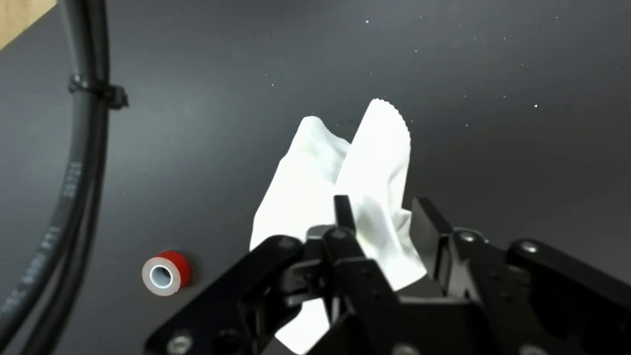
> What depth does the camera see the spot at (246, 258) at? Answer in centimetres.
About 11.2 centimetres from the camera.
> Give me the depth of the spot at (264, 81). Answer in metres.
Around 0.410 metres.
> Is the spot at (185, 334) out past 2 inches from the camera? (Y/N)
Y
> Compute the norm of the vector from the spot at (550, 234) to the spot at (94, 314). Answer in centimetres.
Around 59.3 centimetres, point to point.
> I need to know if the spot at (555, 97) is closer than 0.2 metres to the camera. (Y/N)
N
